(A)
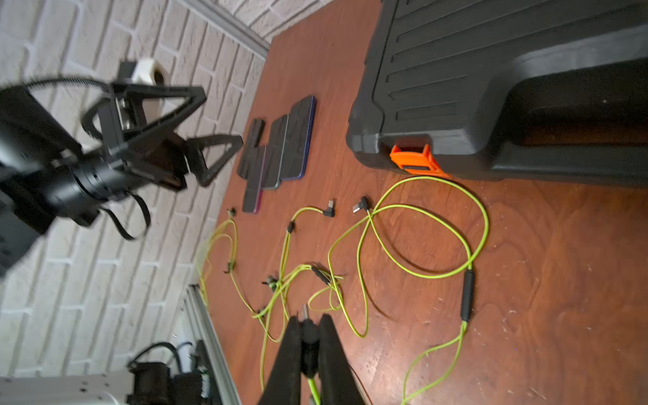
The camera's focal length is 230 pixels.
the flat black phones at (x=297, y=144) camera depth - 41.3 cm.
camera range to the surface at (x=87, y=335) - 56.9 cm.
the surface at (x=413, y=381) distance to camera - 21.1 cm.
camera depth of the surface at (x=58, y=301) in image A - 52.2 cm.
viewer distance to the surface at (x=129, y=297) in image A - 60.8 cm.
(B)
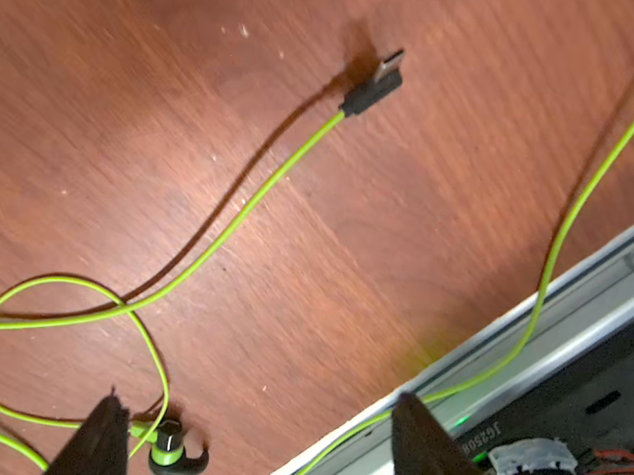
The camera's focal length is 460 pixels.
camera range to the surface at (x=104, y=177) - 13.6 cm.
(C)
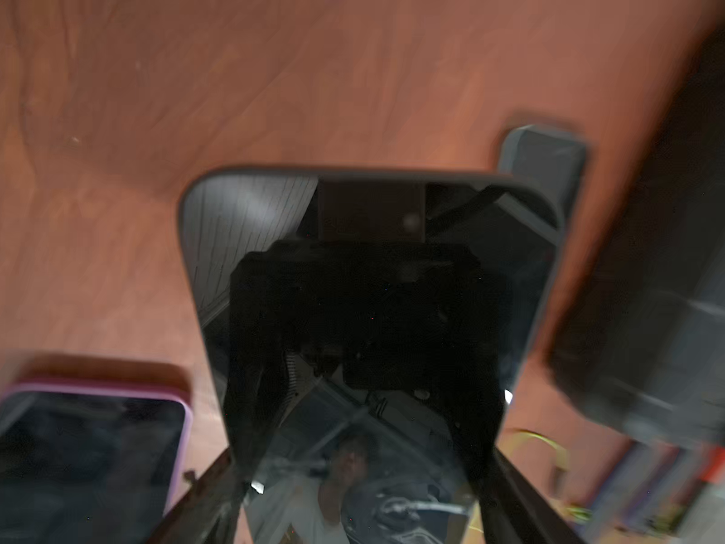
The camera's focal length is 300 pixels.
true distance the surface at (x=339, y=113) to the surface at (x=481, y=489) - 14.9 cm.
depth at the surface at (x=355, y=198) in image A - 30.1 cm.
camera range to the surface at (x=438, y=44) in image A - 17.1 cm.
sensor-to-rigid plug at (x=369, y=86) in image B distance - 13.3 cm.
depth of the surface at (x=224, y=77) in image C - 12.9 cm.
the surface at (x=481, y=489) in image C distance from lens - 7.7 cm.
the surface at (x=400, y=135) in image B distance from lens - 15.1 cm.
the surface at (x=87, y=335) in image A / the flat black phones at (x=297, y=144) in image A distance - 70.7 cm.
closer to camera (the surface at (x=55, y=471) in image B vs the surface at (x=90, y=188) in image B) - The surface at (x=55, y=471) in image B.
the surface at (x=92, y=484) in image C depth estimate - 14.7 cm.
